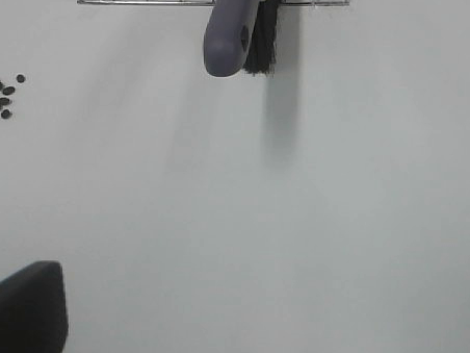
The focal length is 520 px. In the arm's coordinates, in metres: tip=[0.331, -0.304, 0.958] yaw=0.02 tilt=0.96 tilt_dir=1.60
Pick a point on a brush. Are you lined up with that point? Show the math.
Brush: at (243, 3)
Going straight down, the gripper lands: below the image
Offset right in the image: about -0.018 m
Offset up in the image: about 0.254 m
Image right, in the arm's axes = (cos(yaw), sin(yaw)) = (cos(0.02), sin(0.02)) = (1.000, 0.020)
Image up, in the arm's axes = (-sin(yaw), cos(yaw)) = (-0.020, 1.000)
Move = offset right * image right + offset up * image up = -0.018 * (1.000, 0.020) + 0.254 * (-0.020, 1.000) = (-0.023, 0.254) m
New position = tip + move = (0.331, -0.304) + (-0.023, 0.254) = (0.308, -0.050) m
Length of the move = sqrt((-0.023)^2 + 0.254^2) = 0.255 m
Lined up (within 0.02 m)? 0.255 >= 0.02, so no
